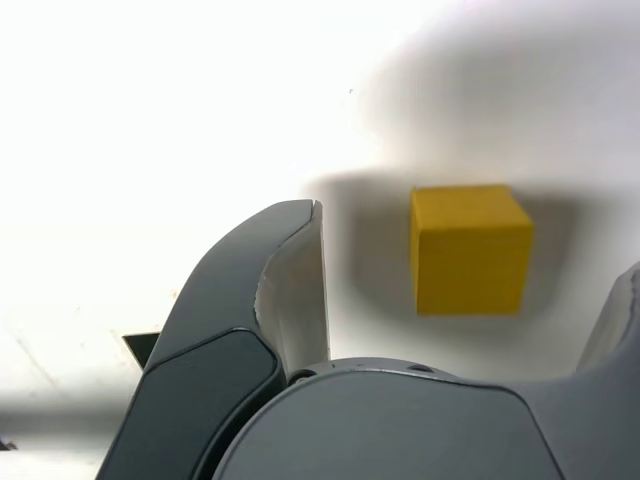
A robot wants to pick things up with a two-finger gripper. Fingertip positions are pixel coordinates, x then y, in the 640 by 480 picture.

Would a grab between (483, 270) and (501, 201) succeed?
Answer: No

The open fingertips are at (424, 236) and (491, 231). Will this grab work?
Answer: No

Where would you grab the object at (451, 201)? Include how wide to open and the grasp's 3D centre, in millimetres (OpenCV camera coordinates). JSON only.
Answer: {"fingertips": [[366, 235], [555, 232]], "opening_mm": 81, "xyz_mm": [63, -3, 173]}

